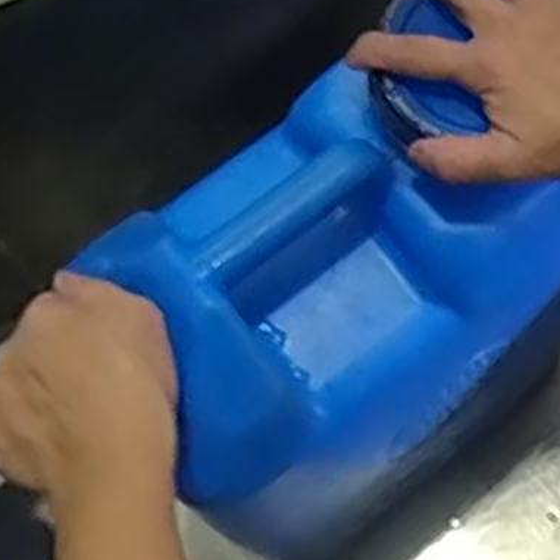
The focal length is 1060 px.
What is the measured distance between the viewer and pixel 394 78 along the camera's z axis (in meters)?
0.53

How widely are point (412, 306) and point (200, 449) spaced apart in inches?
5.26

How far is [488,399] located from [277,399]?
0.29 meters

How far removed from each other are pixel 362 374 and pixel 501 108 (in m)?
0.16

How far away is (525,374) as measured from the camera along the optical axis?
2.622 feet

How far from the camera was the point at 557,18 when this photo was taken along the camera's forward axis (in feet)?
1.66

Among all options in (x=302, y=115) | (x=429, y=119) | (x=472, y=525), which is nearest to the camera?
(x=429, y=119)

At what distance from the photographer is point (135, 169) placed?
3.086ft

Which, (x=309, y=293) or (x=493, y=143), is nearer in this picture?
(x=493, y=143)

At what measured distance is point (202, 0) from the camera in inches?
34.75

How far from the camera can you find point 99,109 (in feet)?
2.97

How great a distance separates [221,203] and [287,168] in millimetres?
42

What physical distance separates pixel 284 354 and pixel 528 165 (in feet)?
0.53

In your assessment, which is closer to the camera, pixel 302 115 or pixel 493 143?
pixel 493 143

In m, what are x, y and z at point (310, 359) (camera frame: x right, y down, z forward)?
(0.017, 0.041, 0.566)

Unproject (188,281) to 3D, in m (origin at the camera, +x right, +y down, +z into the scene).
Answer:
(-0.042, 0.000, 0.508)

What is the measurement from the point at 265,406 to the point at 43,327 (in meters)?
0.12

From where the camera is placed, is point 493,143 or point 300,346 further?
point 300,346

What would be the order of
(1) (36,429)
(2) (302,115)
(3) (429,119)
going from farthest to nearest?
(2) (302,115) > (3) (429,119) > (1) (36,429)

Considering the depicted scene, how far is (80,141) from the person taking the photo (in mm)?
910

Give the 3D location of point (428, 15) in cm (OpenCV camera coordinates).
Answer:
(8.0, -14.2, 56.0)

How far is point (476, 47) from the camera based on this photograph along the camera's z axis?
1.647 ft

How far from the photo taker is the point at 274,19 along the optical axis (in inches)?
35.46
